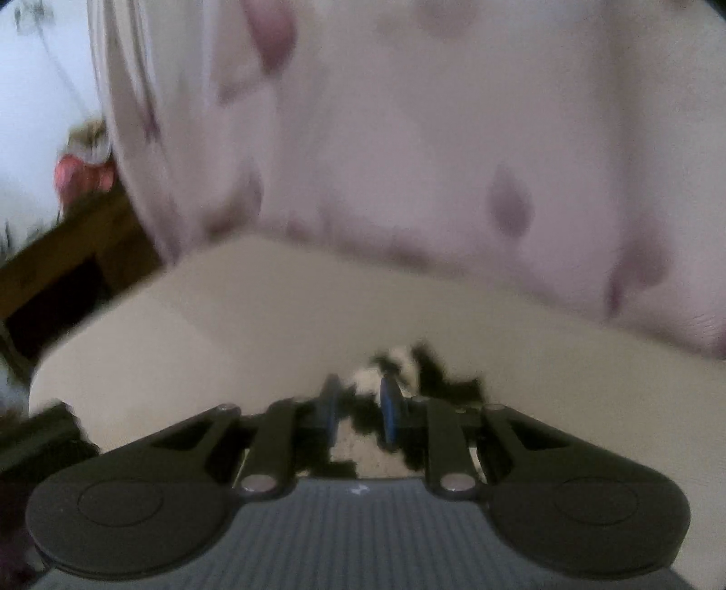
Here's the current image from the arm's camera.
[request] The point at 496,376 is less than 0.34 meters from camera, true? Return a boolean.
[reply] True
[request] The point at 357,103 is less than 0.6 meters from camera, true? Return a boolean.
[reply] True
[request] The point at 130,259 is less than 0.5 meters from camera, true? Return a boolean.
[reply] False
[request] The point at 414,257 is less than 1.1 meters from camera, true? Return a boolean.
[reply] True
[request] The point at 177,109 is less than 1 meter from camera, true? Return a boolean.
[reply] True
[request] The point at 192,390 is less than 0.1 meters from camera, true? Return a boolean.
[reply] False
